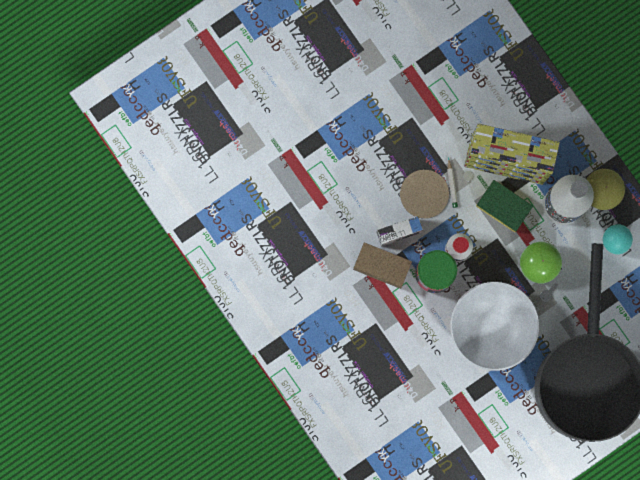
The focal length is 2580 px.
[request] What is the depth value of the pencil at <452, 185> in m?
[reply] 4.90
[request] What's the camera's distance to point <55, 27> in m?
[reply] 5.56
[request] In this picture, how far from the camera is the box at <511, 154> in m?
[reply] 4.70
[request] In the actual world, the pencil at <452, 185> is how far from the box at <511, 154> in m?
[reply] 0.23
